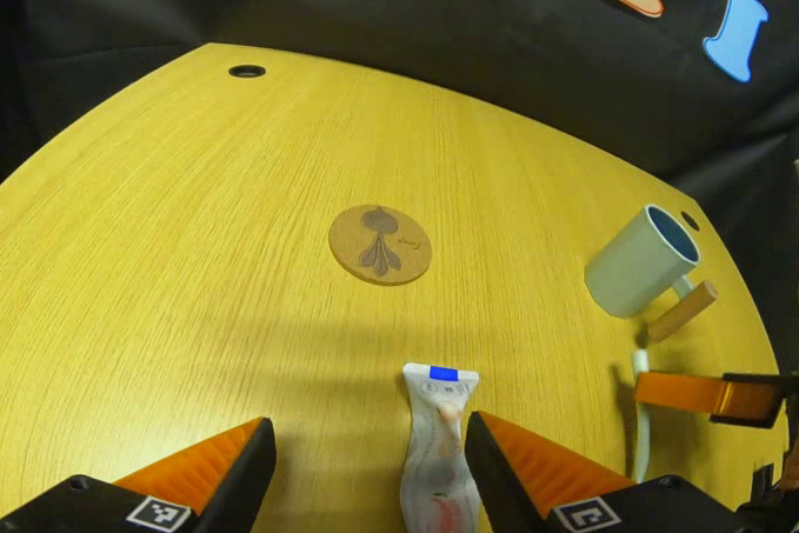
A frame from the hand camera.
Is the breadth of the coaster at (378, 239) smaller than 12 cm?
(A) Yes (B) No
(A)
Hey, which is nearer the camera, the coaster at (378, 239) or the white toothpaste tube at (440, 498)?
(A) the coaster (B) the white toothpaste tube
(B)
